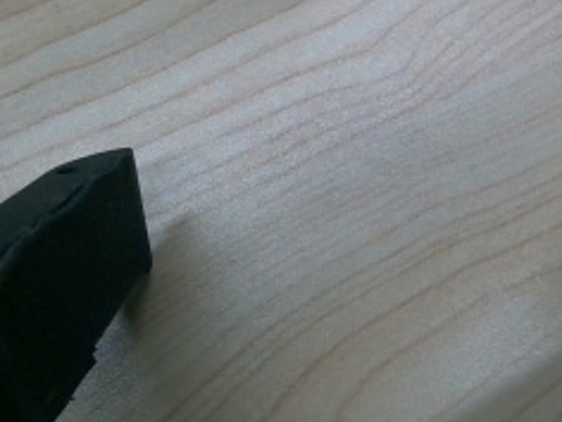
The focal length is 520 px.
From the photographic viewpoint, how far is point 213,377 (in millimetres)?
95

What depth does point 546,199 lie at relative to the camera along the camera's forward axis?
95 mm

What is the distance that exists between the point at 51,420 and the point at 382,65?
0.282ft

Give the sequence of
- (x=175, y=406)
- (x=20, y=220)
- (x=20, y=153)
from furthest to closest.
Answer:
(x=20, y=153)
(x=175, y=406)
(x=20, y=220)

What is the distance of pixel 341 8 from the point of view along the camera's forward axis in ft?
0.38

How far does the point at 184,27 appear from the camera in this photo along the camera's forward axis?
0.393 feet

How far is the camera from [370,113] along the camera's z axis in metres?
0.11

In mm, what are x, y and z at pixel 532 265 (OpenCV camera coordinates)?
(47, 10, 92)

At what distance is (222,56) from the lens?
116 millimetres

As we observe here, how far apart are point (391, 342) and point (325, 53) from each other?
0.206ft

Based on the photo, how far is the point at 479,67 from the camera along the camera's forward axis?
0.11m

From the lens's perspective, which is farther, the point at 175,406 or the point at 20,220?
the point at 175,406

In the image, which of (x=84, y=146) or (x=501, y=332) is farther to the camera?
(x=84, y=146)

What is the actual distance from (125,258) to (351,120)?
0.168 ft

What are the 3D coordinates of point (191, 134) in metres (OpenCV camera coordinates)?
(-0.018, -0.016, 0.111)

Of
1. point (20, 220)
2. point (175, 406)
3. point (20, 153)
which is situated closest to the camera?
point (20, 220)

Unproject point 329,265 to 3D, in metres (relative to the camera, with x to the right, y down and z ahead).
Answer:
(0.009, 0.010, 0.098)

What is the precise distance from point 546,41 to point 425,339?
71mm

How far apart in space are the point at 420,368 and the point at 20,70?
10.4 cm

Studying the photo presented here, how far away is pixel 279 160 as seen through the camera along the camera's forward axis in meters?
0.11

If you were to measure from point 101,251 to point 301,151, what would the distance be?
0.04 metres

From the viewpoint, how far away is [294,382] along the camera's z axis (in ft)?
0.30

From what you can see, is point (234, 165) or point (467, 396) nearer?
point (467, 396)
